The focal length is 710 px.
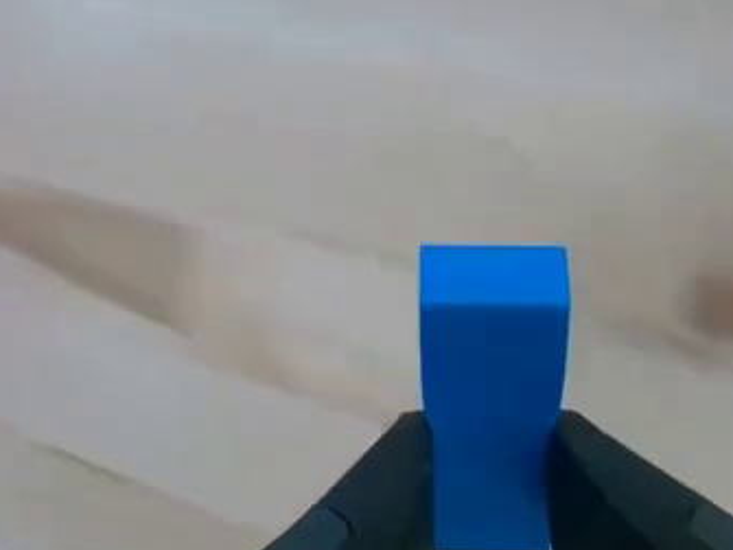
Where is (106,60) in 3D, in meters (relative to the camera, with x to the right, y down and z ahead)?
(-0.069, -0.057, 0.201)

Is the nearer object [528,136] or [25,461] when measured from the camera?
[528,136]

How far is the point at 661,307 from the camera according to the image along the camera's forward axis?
147mm

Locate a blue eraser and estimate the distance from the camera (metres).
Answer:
(493, 391), 0.098 metres

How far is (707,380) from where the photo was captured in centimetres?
14.5

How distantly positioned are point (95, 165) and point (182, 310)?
48 millimetres

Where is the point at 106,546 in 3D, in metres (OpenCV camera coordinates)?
(-0.082, 0.087, 0.228)

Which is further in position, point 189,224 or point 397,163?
point 189,224

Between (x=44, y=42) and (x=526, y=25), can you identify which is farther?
(x=44, y=42)

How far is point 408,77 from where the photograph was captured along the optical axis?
0.541ft

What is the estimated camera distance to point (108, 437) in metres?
0.22

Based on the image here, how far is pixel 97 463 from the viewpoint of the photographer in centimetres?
22.4

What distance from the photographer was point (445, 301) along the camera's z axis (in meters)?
0.09

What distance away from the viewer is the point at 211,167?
191 mm

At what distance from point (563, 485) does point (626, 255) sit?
75mm

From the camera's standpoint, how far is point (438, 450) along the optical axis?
0.10 m

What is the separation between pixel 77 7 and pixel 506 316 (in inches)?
6.48

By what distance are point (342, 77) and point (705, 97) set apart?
81mm
